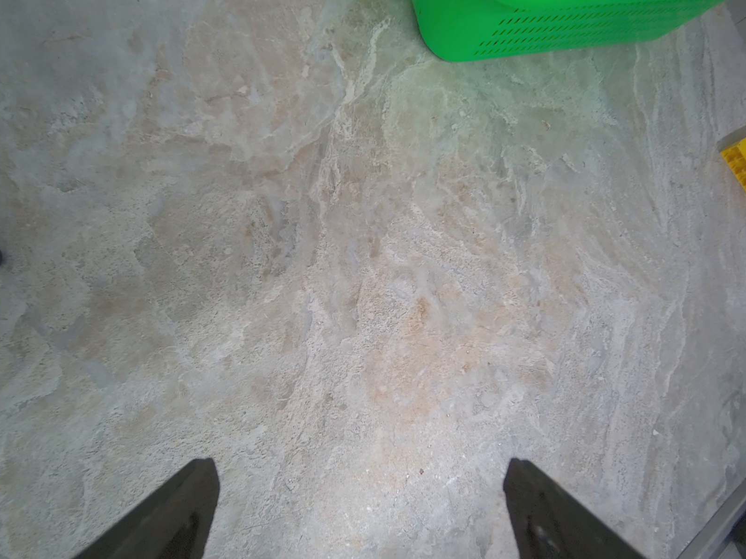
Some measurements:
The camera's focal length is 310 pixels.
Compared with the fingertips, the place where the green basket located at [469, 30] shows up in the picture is higher.
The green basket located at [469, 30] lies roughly 31.1 centimeters from the fingertips.
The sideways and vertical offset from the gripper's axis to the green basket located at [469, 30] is 8.6 centimeters to the right and 14.9 centimeters up.
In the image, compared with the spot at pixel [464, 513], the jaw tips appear higher.
